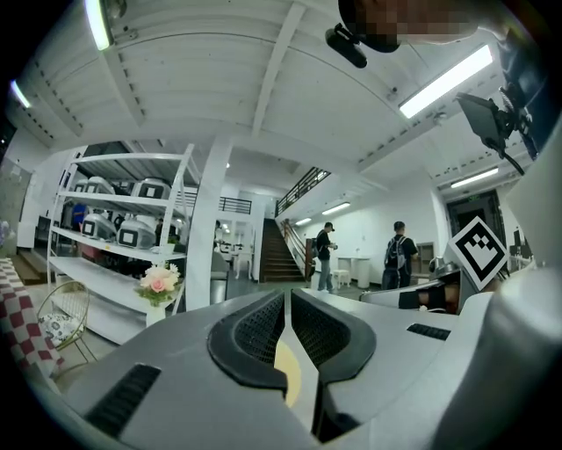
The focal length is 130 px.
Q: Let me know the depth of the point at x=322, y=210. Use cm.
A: I'd estimate 485.6 cm.
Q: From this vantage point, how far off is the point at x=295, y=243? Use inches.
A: It's 189.3 in away.
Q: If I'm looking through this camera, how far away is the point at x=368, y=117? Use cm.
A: Roughly 130.9 cm.
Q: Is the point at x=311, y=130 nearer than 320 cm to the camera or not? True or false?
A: true
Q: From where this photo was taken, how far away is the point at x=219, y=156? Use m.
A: Around 1.474 m.
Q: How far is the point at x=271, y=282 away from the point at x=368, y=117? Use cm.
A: They're about 382.5 cm apart.
